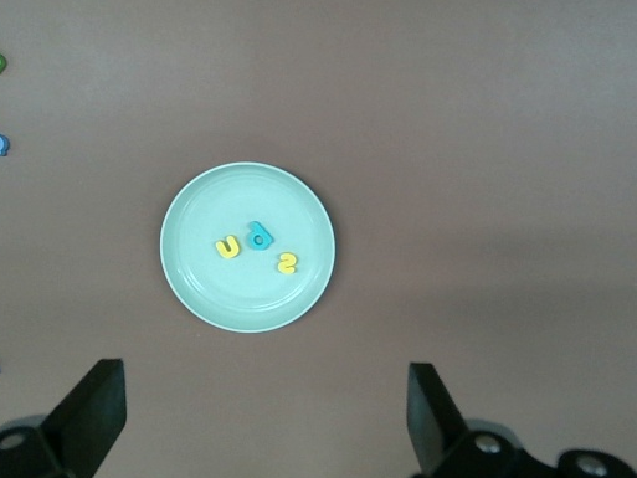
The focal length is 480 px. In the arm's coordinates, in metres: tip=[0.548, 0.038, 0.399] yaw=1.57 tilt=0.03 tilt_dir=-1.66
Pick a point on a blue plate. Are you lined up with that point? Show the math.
Blue plate: pixel (247, 292)
Going straight down, the gripper lands at: (299, 211)
Offset right in the picture ≈ -0.063 m
Offset up in the picture ≈ -0.097 m
Picture right, in the arm's axes = (cos(yaw), sin(yaw)) = (cos(1.57), sin(1.57)) = (0.001, 1.000)
Picture up, in the arm's axes = (-sin(yaw), cos(yaw)) = (-1.000, 0.001)
Move = offset right × picture right + offset up × picture up = -0.063 × (0.001, 1.000) + (-0.097) × (-1.000, 0.001) = (0.097, -0.063) m
Target = tip + move = (0.548, 0.038) + (0.097, -0.063) = (0.645, -0.025) m
Distance to move = √(0.097² + (-0.063)²) = 0.116 m
Lined up (within 0.02 m)? 0.116 ≥ 0.02, so no
